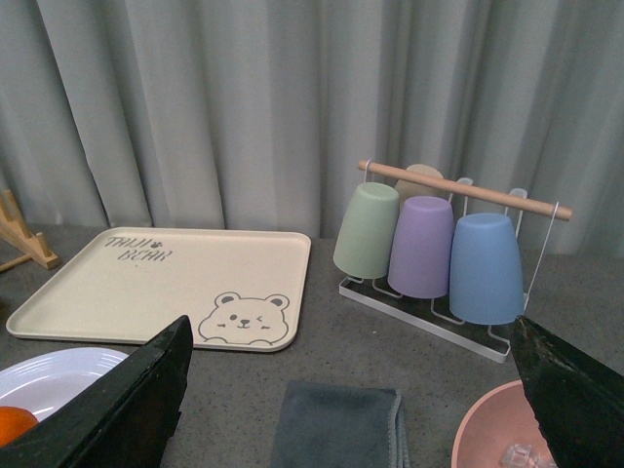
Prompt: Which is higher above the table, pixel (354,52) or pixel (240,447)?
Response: pixel (354,52)

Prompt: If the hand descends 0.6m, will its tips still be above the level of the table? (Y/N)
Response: N

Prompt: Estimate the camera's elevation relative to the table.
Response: 0.349m

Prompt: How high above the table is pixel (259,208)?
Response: 0.056m

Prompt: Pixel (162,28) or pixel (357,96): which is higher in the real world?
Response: pixel (162,28)

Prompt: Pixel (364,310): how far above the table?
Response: 0.000m

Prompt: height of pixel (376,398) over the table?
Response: 0.020m

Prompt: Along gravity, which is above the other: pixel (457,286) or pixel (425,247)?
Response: pixel (425,247)

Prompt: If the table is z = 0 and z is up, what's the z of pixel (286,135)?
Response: 0.188m

